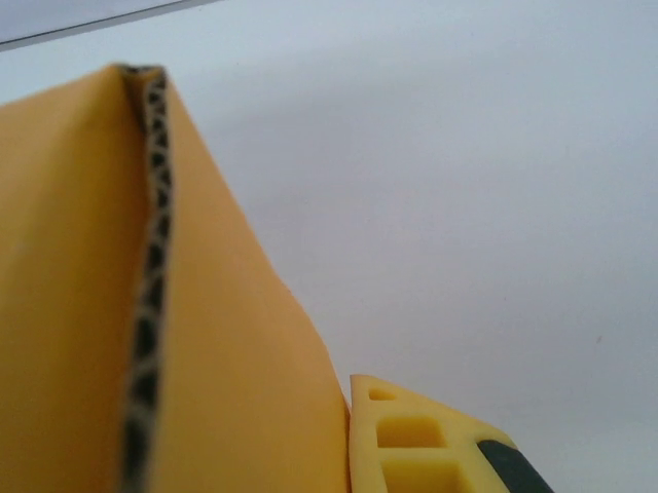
camera-to-point column 340, row 359 distance (mm):
218
distance camera to point column 512, row 180 (mm):
241
farther from camera (point column 534, row 168 vs point column 640, row 292):
point column 534, row 168
depth to point column 515, row 318 (mm):
210
sensor-to-point column 359, row 221 distance (mm):
248
point column 437, row 309 camera depth (mm):
219
Distance (point column 512, row 180, point column 340, row 359) (mm):
147
